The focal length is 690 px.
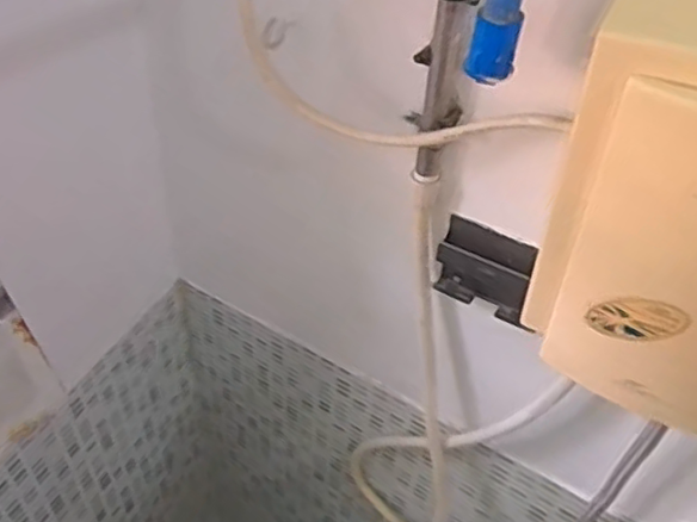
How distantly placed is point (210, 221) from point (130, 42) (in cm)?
27.8

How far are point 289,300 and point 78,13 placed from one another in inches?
17.36

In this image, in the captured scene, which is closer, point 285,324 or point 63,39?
point 63,39

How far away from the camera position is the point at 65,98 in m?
0.65

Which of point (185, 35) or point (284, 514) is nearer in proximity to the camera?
point (185, 35)

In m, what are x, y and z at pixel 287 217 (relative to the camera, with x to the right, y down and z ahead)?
(-0.077, -0.053, 0.817)

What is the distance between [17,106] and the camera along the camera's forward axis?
2.008ft

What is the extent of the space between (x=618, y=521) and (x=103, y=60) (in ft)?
2.31

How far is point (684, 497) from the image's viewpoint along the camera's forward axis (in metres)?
0.73

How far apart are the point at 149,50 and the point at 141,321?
1.292ft

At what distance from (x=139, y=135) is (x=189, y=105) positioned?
0.225ft

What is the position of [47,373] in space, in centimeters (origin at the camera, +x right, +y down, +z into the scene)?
(-11.5, 4.3, 25.0)

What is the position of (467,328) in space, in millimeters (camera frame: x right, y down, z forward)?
(109, 62, 720)

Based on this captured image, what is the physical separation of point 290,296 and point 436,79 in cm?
41.7

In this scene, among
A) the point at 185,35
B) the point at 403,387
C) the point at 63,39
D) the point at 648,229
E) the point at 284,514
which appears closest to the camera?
the point at 648,229

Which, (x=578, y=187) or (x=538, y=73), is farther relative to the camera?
(x=538, y=73)

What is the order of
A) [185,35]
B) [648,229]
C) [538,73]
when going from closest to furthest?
[648,229] → [538,73] → [185,35]

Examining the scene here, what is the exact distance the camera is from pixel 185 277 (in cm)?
91.8

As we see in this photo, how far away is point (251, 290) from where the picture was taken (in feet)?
2.94

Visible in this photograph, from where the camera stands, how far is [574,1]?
46.1cm

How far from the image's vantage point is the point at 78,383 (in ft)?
2.78

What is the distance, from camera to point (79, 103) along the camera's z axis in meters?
0.67

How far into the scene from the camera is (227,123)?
78.2 centimetres
